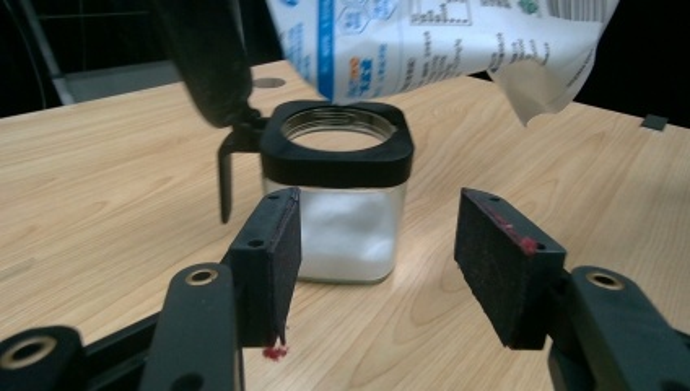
The surface at (438,253) is at a depth of 22.4 centimeters.
Looking through the camera, the pouch @ (423,38) is about 14.9 centimeters away.
A straight line from the surface at (438,253) to the pouch @ (423,38) would be 13.0 centimeters long.
Measured from the camera, the surface at (578,215) is 25.9 centimeters away.
The surface at (308,26) appears at a camera distance of 14.8 centimeters.
